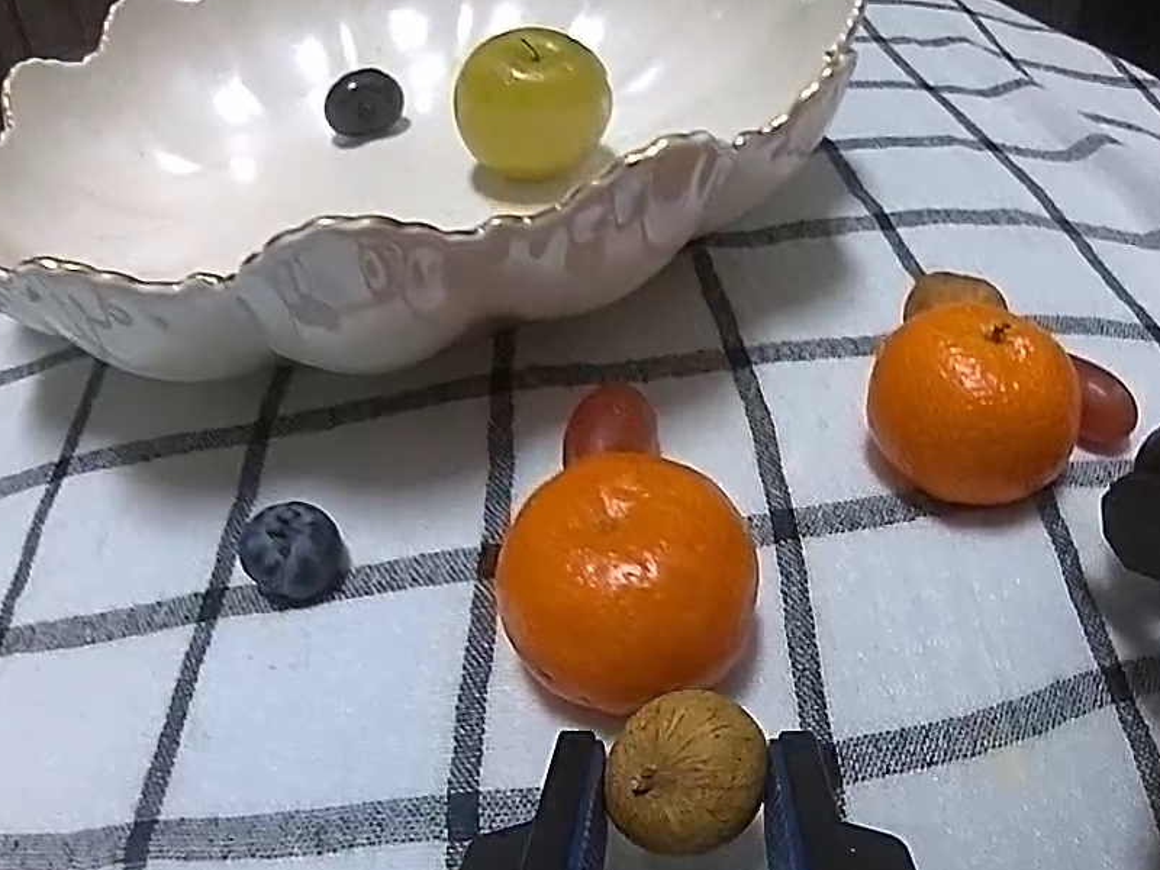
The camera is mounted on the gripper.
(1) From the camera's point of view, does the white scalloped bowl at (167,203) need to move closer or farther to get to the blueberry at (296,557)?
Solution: Closer.
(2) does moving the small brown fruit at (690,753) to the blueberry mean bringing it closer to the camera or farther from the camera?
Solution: Farther.
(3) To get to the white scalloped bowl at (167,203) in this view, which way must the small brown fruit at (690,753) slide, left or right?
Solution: Left.
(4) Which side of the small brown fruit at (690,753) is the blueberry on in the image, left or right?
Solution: Left.
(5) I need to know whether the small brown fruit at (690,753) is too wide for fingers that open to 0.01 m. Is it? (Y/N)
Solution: Y.
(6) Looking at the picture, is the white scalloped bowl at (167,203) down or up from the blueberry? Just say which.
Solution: Up.
